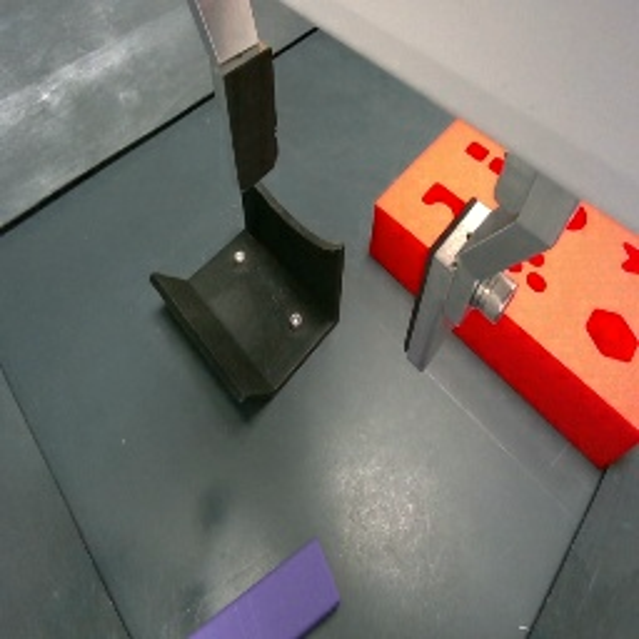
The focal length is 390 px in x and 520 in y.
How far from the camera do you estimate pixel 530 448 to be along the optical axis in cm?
29.5

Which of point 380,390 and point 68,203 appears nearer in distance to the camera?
point 380,390

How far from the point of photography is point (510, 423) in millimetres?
304

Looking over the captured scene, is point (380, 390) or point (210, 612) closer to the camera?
point (210, 612)

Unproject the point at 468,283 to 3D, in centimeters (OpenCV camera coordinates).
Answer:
(4.3, -0.7, 10.7)

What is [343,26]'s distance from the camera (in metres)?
0.08

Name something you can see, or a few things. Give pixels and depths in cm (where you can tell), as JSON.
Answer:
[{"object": "fixture", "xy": [250, 305], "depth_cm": 34.2}, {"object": "board", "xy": [512, 275]}]

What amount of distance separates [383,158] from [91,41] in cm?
33.3

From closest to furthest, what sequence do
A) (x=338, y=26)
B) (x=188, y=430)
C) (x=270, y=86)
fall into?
(x=338, y=26)
(x=270, y=86)
(x=188, y=430)

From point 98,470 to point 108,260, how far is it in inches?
6.21

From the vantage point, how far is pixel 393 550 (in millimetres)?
264

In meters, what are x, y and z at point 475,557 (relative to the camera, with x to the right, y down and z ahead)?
(0.111, 0.121, 0.262)

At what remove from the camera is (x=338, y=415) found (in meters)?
0.31

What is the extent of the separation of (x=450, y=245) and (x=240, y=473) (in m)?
0.22

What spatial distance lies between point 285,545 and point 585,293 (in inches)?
10.42

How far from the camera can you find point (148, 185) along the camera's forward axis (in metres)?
0.42

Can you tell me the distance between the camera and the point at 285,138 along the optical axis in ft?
1.49

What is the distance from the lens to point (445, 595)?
0.826 feet
